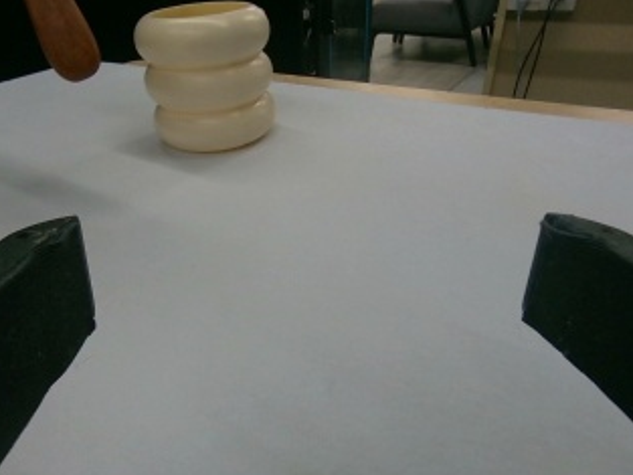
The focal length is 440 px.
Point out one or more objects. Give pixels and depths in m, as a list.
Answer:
- cup [205, 77]: 0.312 m

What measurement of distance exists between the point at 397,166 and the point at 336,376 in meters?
0.188

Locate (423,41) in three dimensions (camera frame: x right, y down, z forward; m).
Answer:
(0.934, -1.727, 3.956)

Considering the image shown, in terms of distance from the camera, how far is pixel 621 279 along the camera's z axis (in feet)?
0.247

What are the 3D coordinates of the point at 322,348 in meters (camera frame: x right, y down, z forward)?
(0.002, 0.046, 0.181)

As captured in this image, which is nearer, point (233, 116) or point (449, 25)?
point (233, 116)

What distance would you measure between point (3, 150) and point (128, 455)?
348 mm

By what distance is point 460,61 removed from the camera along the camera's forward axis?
3349 millimetres

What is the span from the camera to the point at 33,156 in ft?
1.164

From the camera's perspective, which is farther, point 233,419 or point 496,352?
point 496,352

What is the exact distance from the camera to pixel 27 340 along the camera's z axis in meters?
0.065

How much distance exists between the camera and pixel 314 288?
0.212 meters

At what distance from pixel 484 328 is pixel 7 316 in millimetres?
174

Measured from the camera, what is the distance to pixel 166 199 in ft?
0.945

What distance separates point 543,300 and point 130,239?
220 mm

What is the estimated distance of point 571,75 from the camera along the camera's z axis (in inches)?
53.16

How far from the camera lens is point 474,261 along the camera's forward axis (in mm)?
226
